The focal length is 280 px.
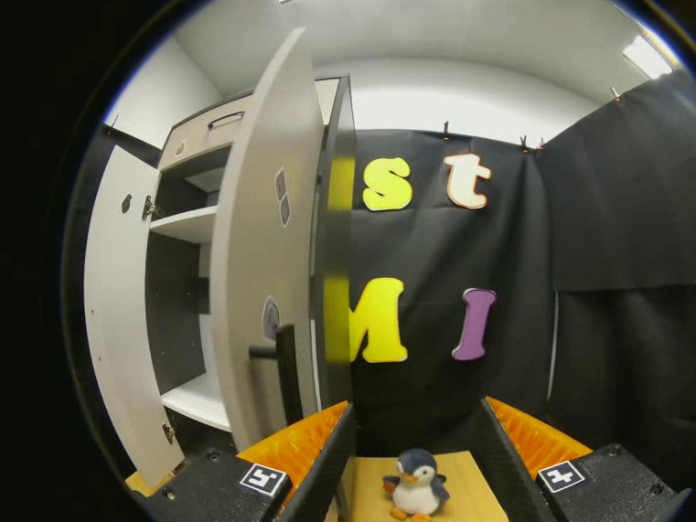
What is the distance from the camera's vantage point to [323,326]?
386 millimetres

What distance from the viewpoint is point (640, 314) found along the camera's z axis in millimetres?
369

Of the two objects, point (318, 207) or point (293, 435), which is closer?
point (293, 435)

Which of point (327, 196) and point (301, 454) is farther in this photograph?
point (327, 196)

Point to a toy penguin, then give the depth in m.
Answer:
[417,488], 0.349 m

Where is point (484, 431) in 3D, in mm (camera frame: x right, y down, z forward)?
(65, 95, 100)

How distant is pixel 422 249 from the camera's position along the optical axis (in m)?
0.857

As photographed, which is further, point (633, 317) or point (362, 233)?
point (362, 233)

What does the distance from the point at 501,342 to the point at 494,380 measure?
15.8cm

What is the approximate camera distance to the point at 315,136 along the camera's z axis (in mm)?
408

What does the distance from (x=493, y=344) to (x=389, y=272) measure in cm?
43.8

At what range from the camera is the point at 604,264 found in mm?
524

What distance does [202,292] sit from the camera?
70.3 cm

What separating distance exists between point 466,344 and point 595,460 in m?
0.848

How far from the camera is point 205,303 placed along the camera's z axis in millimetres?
697

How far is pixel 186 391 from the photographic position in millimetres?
500

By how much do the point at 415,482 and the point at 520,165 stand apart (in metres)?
1.190

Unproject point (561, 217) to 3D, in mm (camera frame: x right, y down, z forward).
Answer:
(694, -213, 719)
